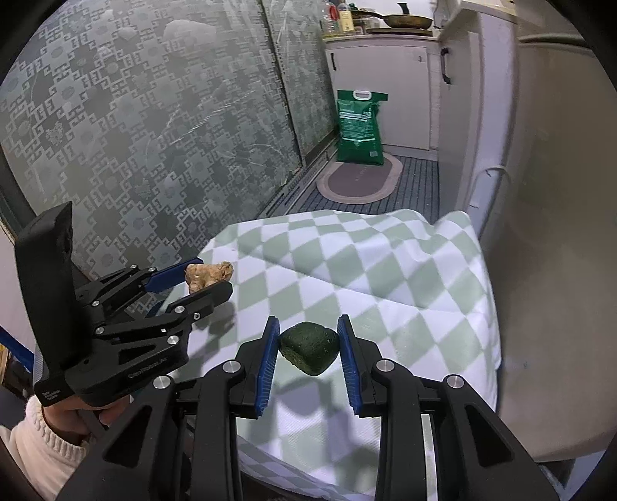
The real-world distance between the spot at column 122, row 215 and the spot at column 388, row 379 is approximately five hundred forty-three millimetres.
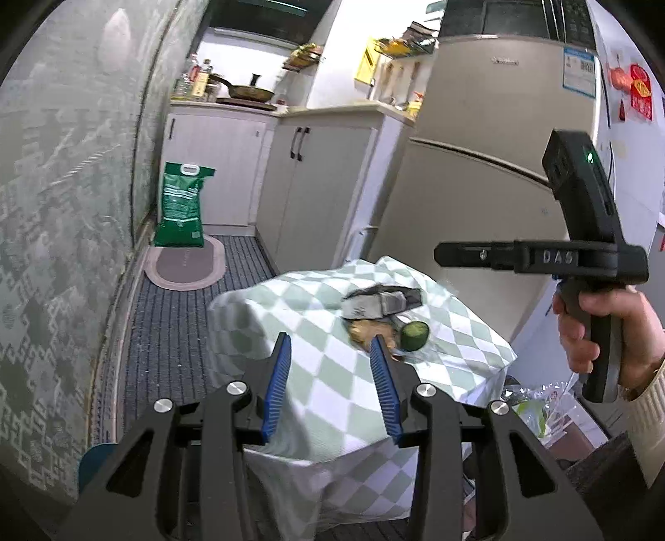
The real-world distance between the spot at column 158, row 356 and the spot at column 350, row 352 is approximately six hundred fifty-three millimetres.
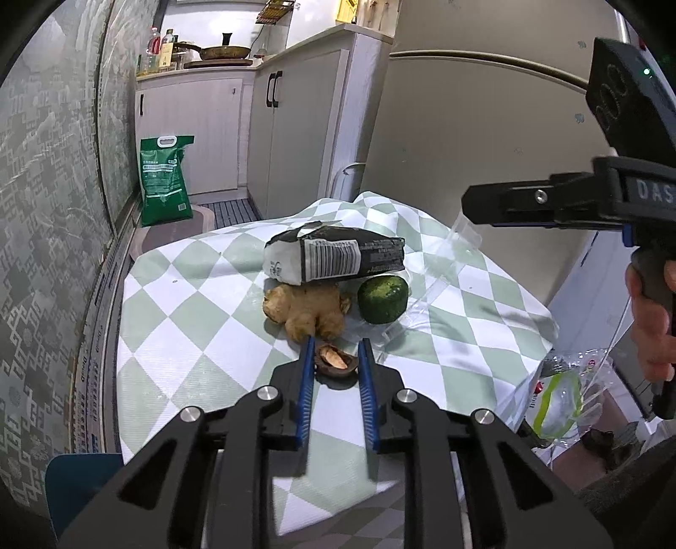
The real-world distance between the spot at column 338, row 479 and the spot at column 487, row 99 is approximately three hundred seventy-seven millimetres.
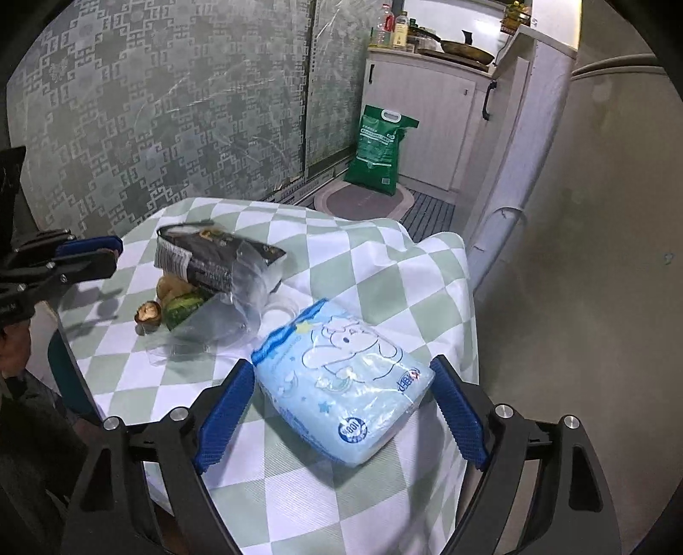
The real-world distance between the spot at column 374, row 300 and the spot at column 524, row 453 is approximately one hundred twenty-three millimetres.
